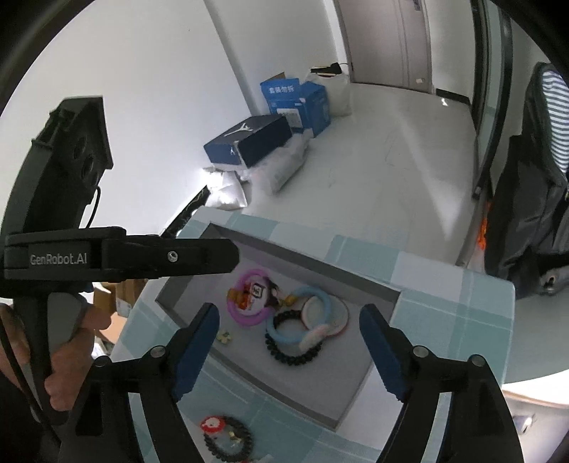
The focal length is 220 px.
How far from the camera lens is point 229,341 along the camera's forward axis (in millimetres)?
195

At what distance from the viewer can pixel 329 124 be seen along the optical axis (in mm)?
1229

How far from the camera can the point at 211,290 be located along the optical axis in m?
0.23

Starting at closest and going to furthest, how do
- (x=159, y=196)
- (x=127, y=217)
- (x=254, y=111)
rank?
(x=127, y=217) → (x=159, y=196) → (x=254, y=111)

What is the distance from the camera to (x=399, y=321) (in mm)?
168

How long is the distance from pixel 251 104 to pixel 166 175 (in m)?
0.64

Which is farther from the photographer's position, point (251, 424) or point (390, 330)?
point (251, 424)

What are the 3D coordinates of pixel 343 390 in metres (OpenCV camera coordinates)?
(0.043, 0.117, 0.148)

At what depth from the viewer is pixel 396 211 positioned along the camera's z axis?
75.4cm

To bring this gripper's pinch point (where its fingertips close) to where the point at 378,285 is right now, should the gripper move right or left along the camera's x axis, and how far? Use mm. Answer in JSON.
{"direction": "right", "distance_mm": 56}

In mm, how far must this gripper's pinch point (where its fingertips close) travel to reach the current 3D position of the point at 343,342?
75

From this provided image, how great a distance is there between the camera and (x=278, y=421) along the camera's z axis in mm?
145

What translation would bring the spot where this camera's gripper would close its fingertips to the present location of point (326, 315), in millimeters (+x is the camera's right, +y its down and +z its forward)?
(29, 20, 46)

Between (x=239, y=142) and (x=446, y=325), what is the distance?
87.6 cm

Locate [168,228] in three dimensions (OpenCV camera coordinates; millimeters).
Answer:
(-576, -87, 919)

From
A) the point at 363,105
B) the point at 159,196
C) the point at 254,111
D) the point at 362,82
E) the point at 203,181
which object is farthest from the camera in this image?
the point at 362,82

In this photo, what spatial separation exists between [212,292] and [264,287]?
0.209 feet

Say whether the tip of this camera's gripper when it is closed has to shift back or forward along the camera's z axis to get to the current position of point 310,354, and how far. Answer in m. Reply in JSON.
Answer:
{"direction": "forward", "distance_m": 0.039}

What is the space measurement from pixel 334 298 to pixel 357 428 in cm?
12.1

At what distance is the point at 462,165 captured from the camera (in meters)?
0.79

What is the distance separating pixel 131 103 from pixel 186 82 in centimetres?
27.8

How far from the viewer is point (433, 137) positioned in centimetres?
96.6

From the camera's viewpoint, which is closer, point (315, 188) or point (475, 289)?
point (475, 289)

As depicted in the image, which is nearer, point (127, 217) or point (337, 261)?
point (337, 261)

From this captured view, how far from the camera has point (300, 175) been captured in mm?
983

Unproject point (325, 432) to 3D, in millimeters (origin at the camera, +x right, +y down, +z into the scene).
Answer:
(29, 153, 131)

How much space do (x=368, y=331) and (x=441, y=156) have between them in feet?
3.85
